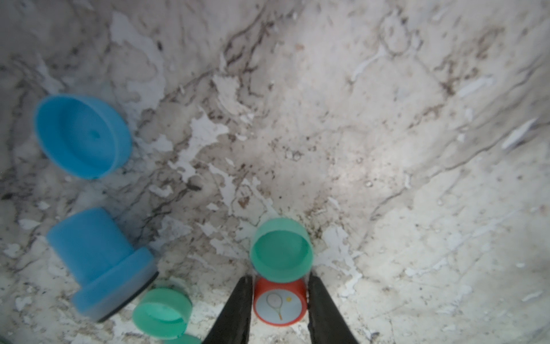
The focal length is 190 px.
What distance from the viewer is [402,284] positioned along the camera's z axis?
9.6 cm

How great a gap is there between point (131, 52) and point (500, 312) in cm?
20.0

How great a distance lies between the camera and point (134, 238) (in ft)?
0.287

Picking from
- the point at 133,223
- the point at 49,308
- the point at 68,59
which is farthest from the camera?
the point at 49,308

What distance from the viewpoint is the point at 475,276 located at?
0.307 feet

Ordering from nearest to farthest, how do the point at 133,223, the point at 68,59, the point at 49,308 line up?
the point at 68,59
the point at 133,223
the point at 49,308

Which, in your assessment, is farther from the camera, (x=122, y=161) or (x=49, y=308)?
(x=49, y=308)

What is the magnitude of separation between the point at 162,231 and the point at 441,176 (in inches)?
4.67

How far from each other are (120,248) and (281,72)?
86mm

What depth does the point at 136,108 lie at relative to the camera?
6.8cm

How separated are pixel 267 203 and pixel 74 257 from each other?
71mm

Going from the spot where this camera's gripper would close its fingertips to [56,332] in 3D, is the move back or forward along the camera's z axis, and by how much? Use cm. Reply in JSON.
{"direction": "forward", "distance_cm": 1.9}

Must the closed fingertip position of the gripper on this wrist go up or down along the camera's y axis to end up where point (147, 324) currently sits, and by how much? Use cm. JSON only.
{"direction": "down", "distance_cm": 2.2}

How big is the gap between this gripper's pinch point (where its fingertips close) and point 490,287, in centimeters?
10.6

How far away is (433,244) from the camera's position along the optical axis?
0.087 meters

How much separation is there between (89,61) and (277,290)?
10.5cm

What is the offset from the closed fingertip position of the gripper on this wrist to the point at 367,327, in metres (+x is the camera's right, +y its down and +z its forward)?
(0.050, 0.029, 0.013)

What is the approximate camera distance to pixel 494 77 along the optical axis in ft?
0.208

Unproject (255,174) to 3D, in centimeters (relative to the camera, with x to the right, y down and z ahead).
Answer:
(-0.9, 0.0, 7.6)

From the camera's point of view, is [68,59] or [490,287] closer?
[68,59]

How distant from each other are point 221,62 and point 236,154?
0.029 m

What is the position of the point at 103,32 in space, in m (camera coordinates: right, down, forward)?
(-0.055, -0.042, 0.060)

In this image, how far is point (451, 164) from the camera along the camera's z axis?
0.074 m

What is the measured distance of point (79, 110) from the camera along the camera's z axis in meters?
0.066

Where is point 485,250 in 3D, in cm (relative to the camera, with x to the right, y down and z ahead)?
(9.5, 3.2, 8.8)

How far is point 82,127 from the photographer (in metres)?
0.068
